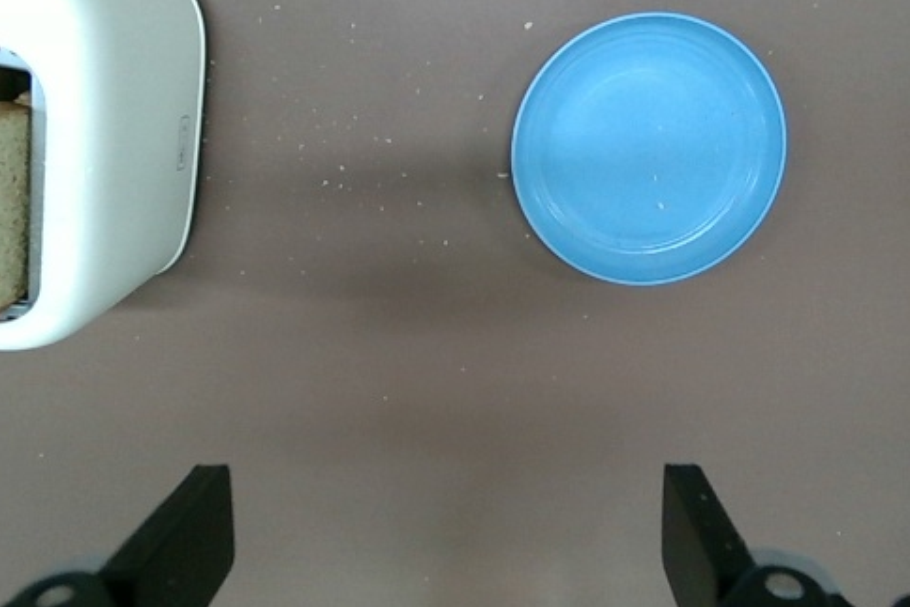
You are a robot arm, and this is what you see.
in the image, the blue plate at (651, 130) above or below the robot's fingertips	above
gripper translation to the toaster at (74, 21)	0.20 m left; 0.14 m up; 0.21 m forward
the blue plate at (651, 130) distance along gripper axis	0.38 m
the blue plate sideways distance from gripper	0.12 m right
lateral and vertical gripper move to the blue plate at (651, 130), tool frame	0.12 m right; 0.08 m up
